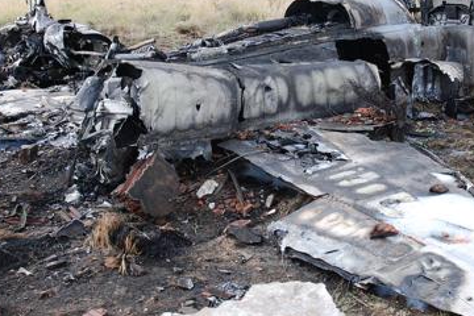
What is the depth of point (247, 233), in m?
5.428
